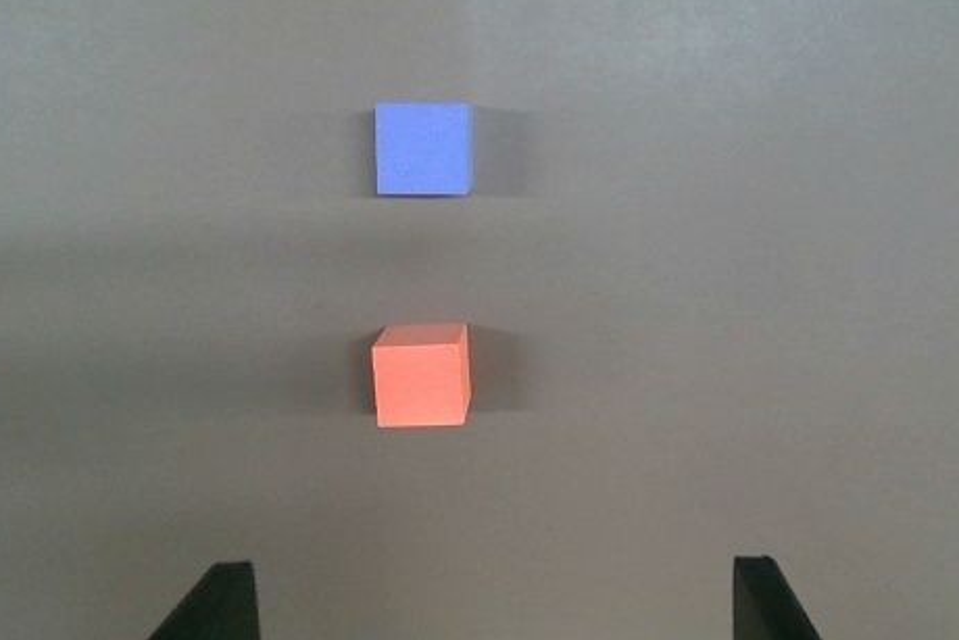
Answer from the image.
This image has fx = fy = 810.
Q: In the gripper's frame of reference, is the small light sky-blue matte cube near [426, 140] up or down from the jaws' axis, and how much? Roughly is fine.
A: Move the gripper 4 in up.
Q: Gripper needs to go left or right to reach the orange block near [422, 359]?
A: Left, I think.
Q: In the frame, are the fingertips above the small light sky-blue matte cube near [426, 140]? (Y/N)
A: N.
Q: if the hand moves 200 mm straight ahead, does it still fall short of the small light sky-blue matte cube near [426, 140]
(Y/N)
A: Y
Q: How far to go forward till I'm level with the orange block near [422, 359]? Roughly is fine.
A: The orange block near [422, 359]: 16 in.
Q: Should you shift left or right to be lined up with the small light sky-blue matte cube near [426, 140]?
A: Left, judging by the image.
